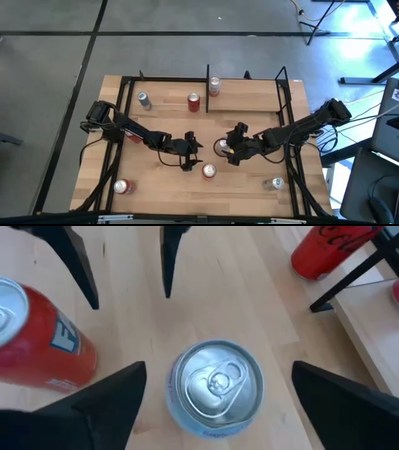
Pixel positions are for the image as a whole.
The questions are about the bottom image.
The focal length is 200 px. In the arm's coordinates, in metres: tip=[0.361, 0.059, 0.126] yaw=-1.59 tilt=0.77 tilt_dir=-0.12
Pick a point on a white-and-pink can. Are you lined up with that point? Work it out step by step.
White-and-pink can: at (214, 389)
Going straight down, the gripper lands at: (212, 380)
Gap right in the image ≈ 0.001 m
Gap up in the image ≈ -0.005 m
Image right, in the arm's axes = (cos(yaw), sin(yaw)) = (cos(-1.59), sin(-1.59)) = (-0.019, -1.000)
Image up, in the arm's axes = (-sin(yaw), cos(yaw)) = (1.000, -0.019)
Move = gap right × image right + gap up × image up = 0.001 × (-0.019, -1.000) + (-0.005) × (1.000, -0.019) = (-0.005, -0.001) m
Target = tip + move = (0.361, 0.059) + (-0.005, -0.001) = (0.356, 0.058) m
Distance to move = √((-0.005)² + (-0.001)²) = 0.005 m
Lined up (within 0.02 m)? 0.005 < 0.02, so yes
